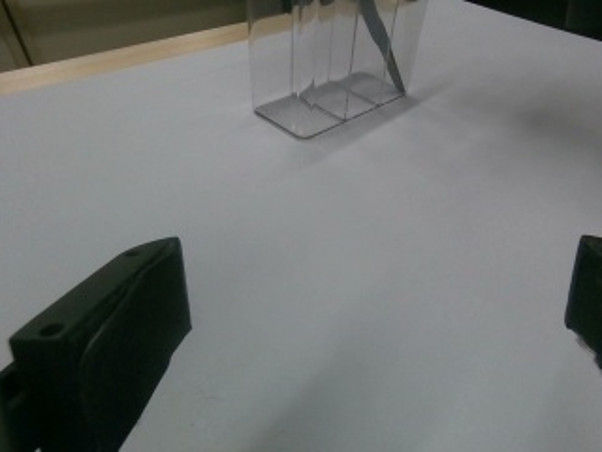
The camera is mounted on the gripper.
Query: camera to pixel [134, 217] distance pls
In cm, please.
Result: 22.5 cm
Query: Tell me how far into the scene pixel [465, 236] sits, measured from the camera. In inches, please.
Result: 8.7 in
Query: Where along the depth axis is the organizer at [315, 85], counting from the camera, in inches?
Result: 10.3 in
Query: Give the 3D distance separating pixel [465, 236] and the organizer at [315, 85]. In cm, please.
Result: 13.3 cm
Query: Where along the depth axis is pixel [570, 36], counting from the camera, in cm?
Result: 49.4 cm
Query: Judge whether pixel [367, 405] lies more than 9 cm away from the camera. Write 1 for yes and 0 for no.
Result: 1
